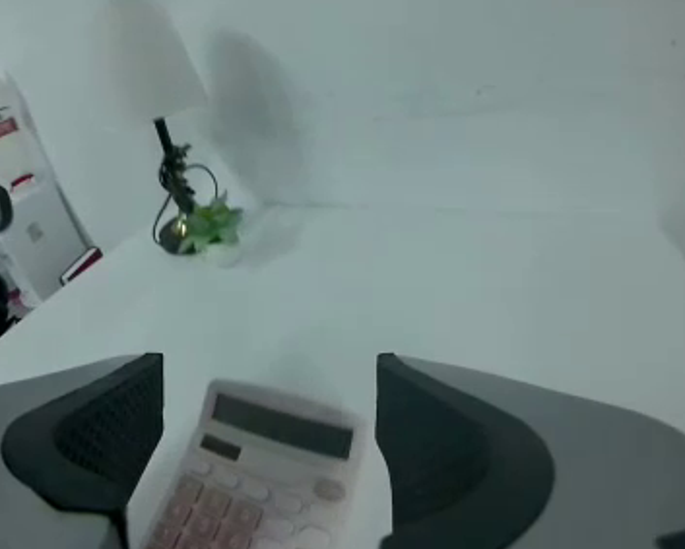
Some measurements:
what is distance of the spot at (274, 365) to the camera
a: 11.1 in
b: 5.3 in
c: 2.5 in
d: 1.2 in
a: 11.1 in
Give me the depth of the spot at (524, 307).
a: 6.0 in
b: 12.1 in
b: 12.1 in
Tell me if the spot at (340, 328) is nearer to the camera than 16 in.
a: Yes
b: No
a: Yes
